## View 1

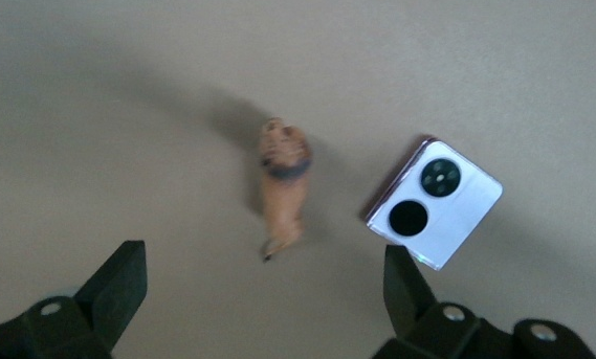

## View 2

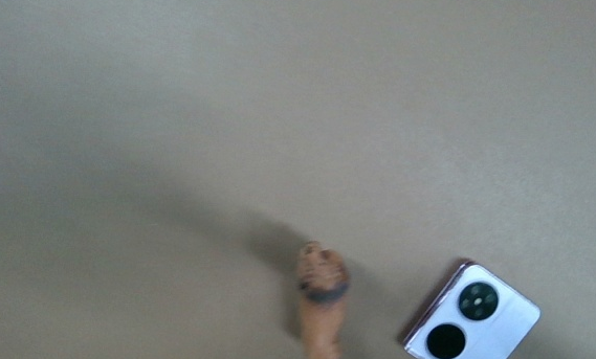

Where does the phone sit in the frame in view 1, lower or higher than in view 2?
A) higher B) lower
A

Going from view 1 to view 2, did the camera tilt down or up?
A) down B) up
B

